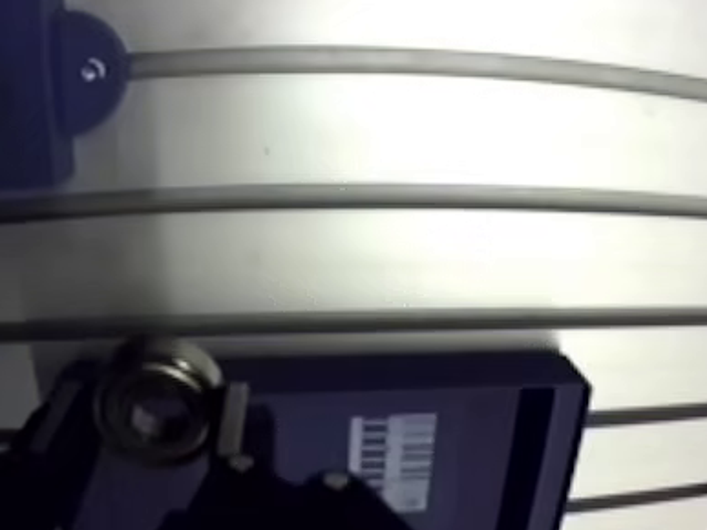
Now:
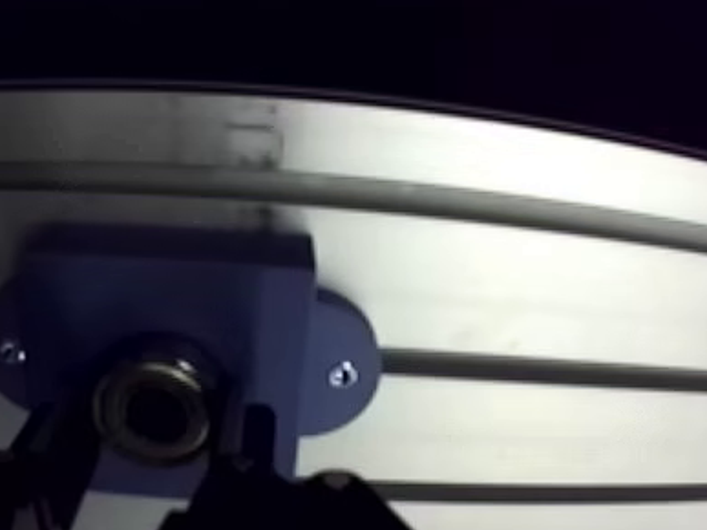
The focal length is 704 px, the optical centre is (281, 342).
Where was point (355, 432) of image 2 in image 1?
[124, 139]
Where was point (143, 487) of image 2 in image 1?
out of view
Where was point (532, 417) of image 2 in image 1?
[286, 108]
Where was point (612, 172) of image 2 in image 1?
out of view
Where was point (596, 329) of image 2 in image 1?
[324, 15]
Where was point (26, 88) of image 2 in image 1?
out of view
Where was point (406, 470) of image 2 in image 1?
[178, 174]
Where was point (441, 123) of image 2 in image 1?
out of view
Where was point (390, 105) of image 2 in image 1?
out of view
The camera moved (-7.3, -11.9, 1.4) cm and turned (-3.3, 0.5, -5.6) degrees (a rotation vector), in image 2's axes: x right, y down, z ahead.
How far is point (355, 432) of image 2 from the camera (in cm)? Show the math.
Same point in image 1: (124, 139)
Lens distortion: too large to triangulate
Estimated depth ≈ 21.8 cm
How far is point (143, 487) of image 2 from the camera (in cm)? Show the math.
Same point in image 1: out of view, so can't triangulate
Estimated depth ≈ 19.7 cm
